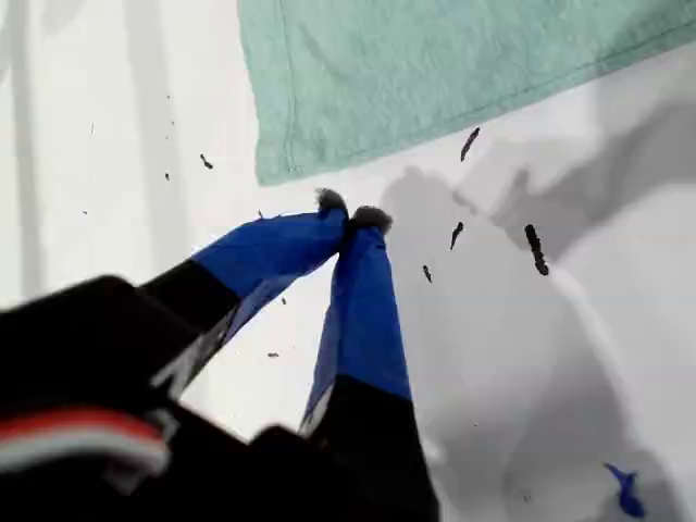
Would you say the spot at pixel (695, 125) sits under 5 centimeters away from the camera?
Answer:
no
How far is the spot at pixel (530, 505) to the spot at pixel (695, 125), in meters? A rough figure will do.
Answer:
It's about 0.11 meters.
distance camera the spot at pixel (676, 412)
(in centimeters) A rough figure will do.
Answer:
Approximately 13 centimeters.
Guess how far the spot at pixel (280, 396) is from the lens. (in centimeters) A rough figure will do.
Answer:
22 centimeters from the camera.
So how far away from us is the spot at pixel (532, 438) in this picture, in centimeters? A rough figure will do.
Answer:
It's about 15 centimeters away.
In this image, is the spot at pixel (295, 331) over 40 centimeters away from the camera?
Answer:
no
